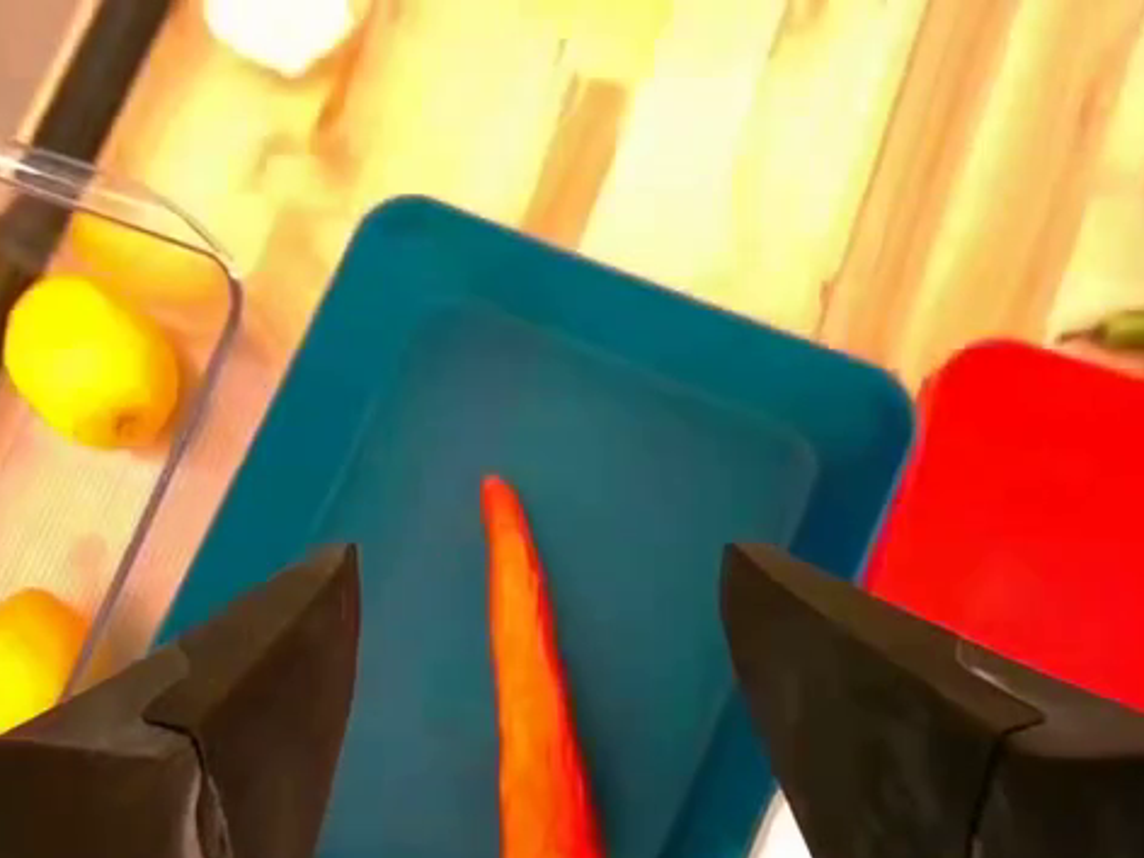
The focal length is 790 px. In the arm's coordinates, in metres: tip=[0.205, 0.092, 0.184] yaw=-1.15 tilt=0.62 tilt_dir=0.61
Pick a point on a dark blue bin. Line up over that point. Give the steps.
Dark blue bin: pixel (658, 437)
Going straight down, the gripper lands at: (568, 626)
Offset right in the picture ≈ 0.037 m
Offset up in the picture ≈ 0.071 m
Picture right, in the arm's axes = (cos(yaw), sin(yaw)) = (cos(-1.15), sin(-1.15)) = (0.408, -0.913)
Picture up, in the arm's axes = (-sin(yaw), cos(yaw)) = (0.913, 0.408)
Move = offset right × picture right + offset up × picture up = 0.037 × (0.408, -0.913) + 0.071 × (0.913, 0.408) = (0.080, -0.005) m
Goal = tip + move = (0.205, 0.092) + (0.080, -0.005) = (0.285, 0.087) m
Length of the move = √(0.080² + (-0.005)²) = 0.080 m
Lined up to begin with (within 0.02 m)? 0.080 ≥ 0.02, so no
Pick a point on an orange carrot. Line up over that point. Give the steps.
Orange carrot: pixel (519, 655)
Going straight down, the gripper lands at: (568, 626)
Offset right in the picture ≈ -0.017 m
Offset up in the picture ≈ -0.010 m
Picture right, in the arm's axes = (cos(yaw), sin(yaw)) = (cos(-1.15), sin(-1.15)) = (0.408, -0.913)
Picture up, in the arm's axes = (-sin(yaw), cos(yaw)) = (0.913, 0.408)
Move = offset right × picture right + offset up × picture up = -0.017 × (0.408, -0.913) + (-0.010) × (0.913, 0.408) = (-0.016, 0.011) m
Goal = tip + move = (0.205, 0.092) + (-0.016, 0.011) = (0.189, 0.103) m
Length of the move = √((-0.016)² + 0.011²) = 0.019 m
Lined up to begin with (within 0.02 m)? 0.019 < 0.02, so yes
